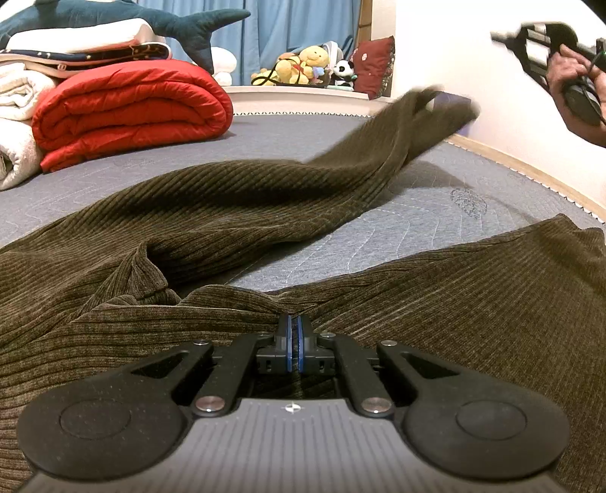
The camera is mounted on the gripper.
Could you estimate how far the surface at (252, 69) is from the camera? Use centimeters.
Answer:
167.5 cm
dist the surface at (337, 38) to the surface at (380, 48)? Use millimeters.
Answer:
746 mm
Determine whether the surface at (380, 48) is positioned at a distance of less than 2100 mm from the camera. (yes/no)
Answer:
yes
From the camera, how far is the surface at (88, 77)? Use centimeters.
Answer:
44.5 cm
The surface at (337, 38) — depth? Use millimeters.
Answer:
1700 mm
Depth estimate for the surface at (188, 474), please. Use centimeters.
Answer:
3.8 cm
